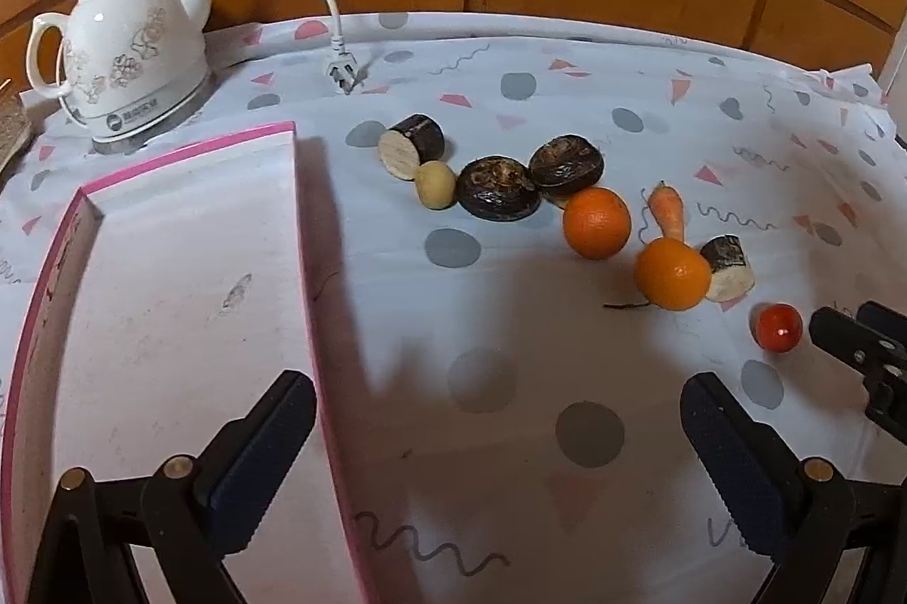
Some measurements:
Direction in the image for moving the red tomato at (776, 325) to the small yellow fruit at (435, 180)? Answer up or down.
up
Which way in the image, up or down, should the robot move the small yellow fruit at (435, 180) to put it at the pink-edged box at (170, 302)?
down
To end up at the small yellow fruit at (435, 180), should the orange at (598, 219) be nudged left or right?
left
The small yellow fruit at (435, 180) doesn't move. Which way, right or left, does the pink-edged box at (170, 302) need to travel in the image to reach it?
right
To land on the red tomato at (776, 325), should the orange at (598, 219) move up or down on screen?
down
Is the orange at (598, 219) more than 2 centimeters in width?
yep
